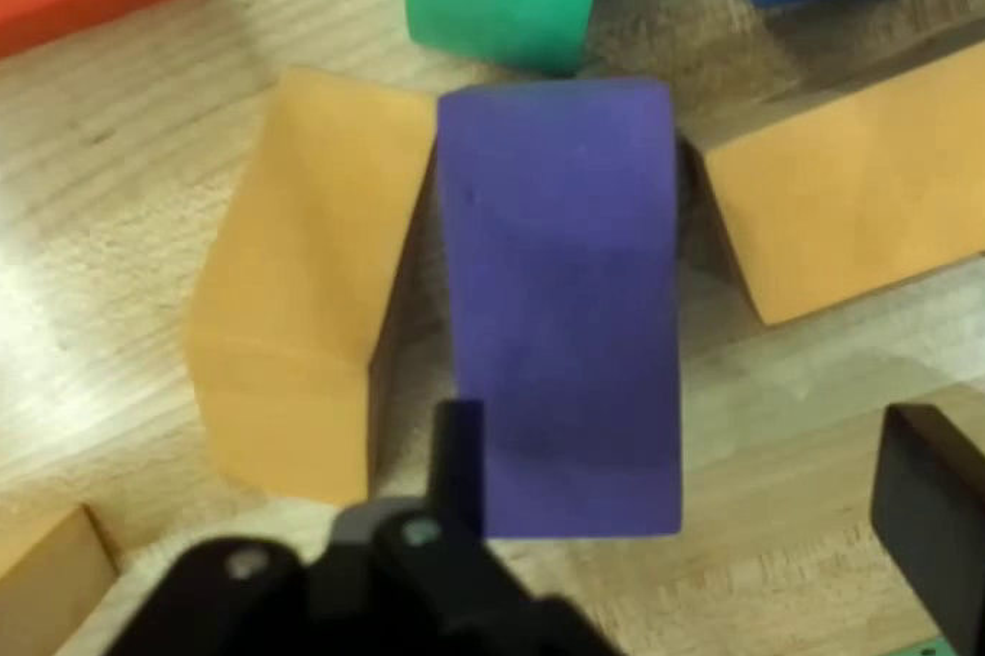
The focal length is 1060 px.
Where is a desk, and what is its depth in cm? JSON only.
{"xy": [3, 391], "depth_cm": 26.8}
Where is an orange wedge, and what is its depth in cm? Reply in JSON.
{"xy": [307, 304], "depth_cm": 21.5}
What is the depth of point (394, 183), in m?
0.230
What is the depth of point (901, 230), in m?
0.205
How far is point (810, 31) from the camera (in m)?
0.236
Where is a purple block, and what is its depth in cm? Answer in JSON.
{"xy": [567, 310], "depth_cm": 18.5}
